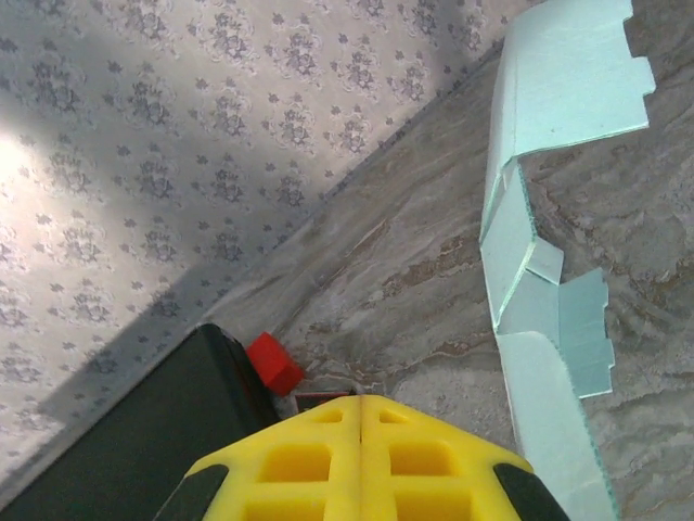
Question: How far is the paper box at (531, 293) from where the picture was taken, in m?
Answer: 0.34

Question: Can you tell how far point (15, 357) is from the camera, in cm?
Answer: 52

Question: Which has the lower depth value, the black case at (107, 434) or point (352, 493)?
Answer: point (352, 493)

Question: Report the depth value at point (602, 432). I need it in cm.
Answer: 27

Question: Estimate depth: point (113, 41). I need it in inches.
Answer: 17

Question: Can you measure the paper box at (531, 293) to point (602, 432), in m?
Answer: 0.11

